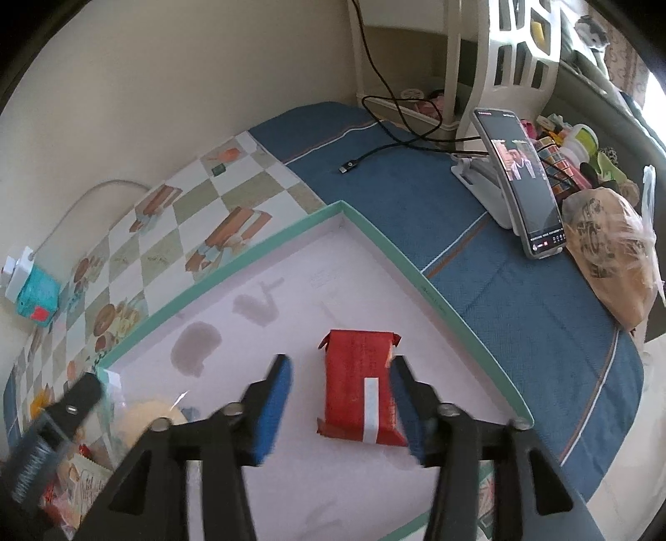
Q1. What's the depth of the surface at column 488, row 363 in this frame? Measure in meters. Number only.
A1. 0.141

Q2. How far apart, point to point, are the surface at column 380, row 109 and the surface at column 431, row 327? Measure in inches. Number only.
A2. 15.6

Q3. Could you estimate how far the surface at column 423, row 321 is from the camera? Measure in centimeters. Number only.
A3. 18.4

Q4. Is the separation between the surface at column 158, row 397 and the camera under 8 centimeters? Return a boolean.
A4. False

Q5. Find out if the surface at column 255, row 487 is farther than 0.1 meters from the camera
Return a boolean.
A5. True

